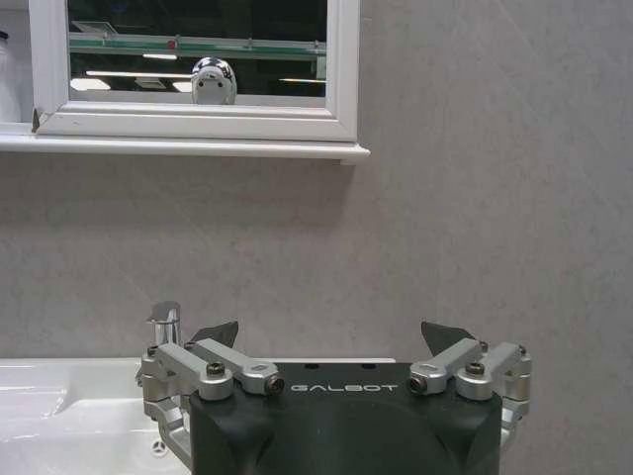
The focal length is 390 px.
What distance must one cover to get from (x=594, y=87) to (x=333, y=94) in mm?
494

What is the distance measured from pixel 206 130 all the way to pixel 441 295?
0.50 meters

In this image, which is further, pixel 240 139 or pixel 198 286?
pixel 198 286

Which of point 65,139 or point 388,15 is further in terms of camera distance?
point 388,15

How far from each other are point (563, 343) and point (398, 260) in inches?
14.38

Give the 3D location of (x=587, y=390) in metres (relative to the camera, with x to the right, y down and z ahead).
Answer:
(0.540, 0.293, 0.749)

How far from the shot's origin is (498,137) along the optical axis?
0.69m

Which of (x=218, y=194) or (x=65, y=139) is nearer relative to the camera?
(x=65, y=139)

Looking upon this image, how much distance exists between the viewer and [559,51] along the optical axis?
2.223 ft

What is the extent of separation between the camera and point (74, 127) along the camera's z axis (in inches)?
21.84

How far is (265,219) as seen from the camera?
68.6 centimetres

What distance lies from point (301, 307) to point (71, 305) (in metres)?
0.41

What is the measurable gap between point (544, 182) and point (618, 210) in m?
0.15

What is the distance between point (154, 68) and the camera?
22.75 inches

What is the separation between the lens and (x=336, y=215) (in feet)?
2.27

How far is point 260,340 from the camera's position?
0.71m

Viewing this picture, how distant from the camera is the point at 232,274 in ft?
2.28

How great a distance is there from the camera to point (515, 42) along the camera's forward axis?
67.2 cm

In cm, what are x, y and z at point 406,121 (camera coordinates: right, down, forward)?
(16.5, -21.0, 67.8)

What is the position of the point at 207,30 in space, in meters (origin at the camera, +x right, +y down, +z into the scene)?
(-0.157, -0.317, 0.578)

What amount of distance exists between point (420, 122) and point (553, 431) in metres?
0.66
